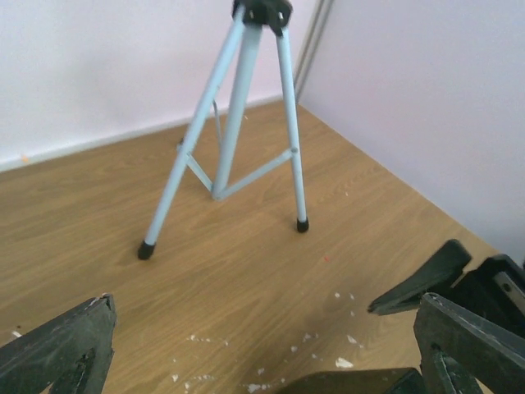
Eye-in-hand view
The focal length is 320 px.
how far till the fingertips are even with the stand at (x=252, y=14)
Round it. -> about 0.27 m
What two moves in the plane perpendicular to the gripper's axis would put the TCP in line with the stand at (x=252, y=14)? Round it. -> left 0.01 m; up 0.10 m
